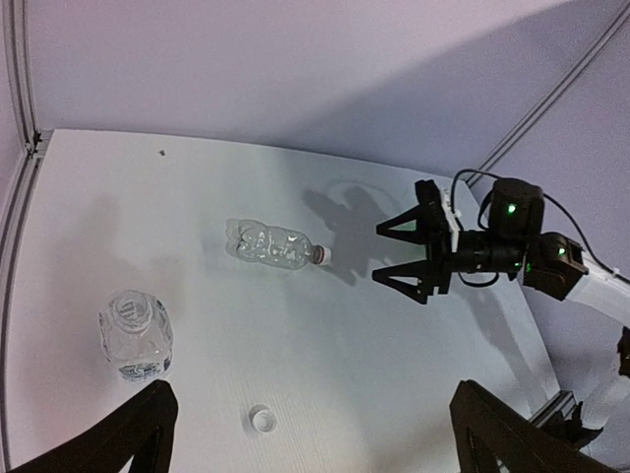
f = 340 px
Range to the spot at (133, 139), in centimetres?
Maybe 54.0 cm.

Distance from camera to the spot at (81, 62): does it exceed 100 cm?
No.

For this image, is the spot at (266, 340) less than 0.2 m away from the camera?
No.

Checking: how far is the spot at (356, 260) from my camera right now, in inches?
I'd estimate 23.8 in.

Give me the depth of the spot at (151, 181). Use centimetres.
It's 51.0 cm away.

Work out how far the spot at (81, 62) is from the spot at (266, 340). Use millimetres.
roughly 530 mm

